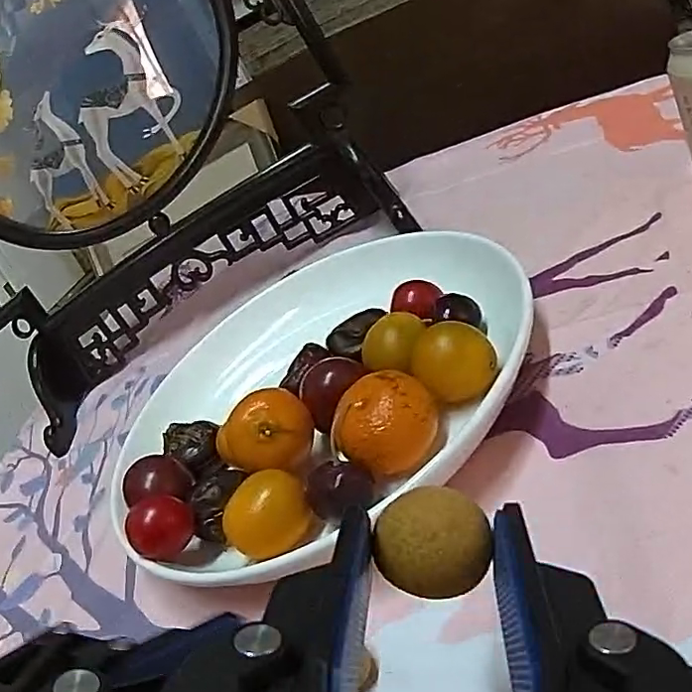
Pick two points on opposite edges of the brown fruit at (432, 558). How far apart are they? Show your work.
Real span ≈ 2.3 cm
Edge pixels: (432, 486), (432, 600)
Span in pixels = 600 - 486 = 114 px
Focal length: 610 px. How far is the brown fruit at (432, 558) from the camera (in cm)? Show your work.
Depth = focal length × real span / span in pixels = 610 × 2.3 / 114 = 12.3 cm
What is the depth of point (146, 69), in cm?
42.3
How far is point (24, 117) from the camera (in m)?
0.40
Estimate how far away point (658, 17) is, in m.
0.91
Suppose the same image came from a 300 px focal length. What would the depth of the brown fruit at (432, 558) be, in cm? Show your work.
Depth = focal length × real span / span in pixels = 300 × 2.3 / 114 = 6.1 cm
